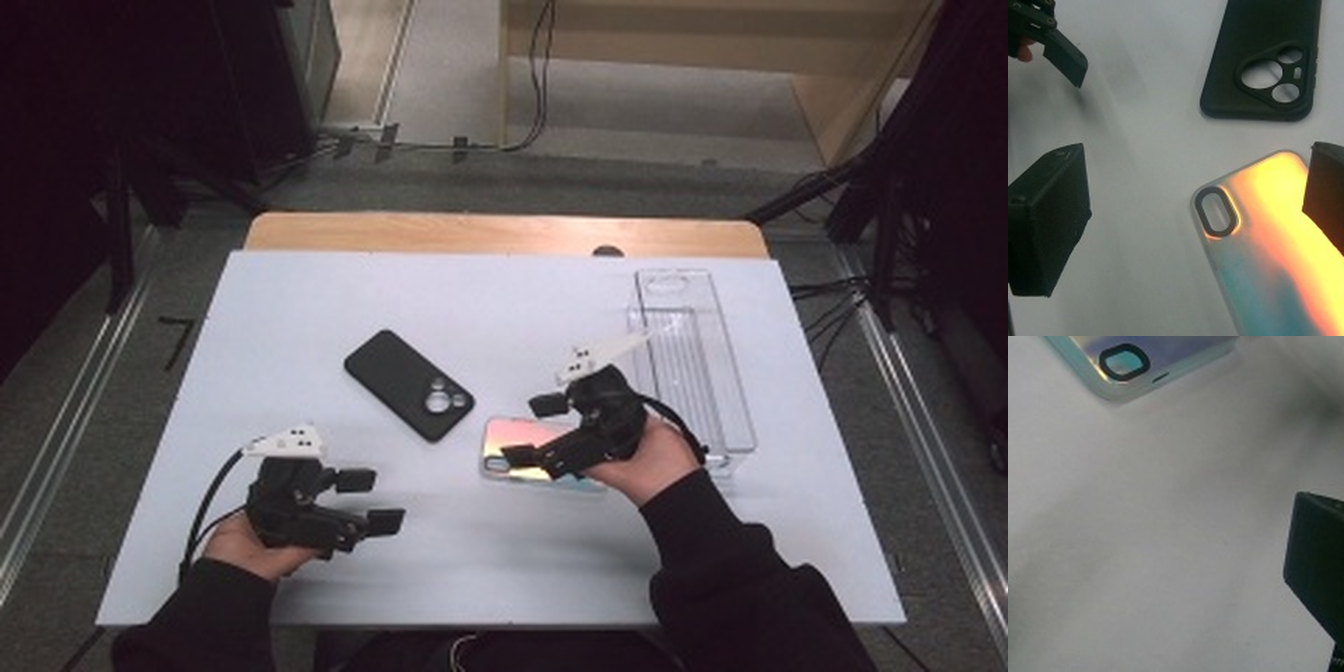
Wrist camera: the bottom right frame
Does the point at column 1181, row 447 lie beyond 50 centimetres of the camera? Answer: no
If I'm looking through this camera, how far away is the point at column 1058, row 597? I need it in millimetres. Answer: Close to 138 millimetres.
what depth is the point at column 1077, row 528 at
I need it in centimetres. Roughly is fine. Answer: That's 16 centimetres.
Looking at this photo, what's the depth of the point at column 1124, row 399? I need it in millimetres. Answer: Maybe 211 millimetres.
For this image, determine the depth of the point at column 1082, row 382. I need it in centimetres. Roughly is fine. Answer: Estimated at 20 centimetres.
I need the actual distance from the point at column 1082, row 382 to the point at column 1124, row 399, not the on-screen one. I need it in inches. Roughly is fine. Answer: I get 1 inch.
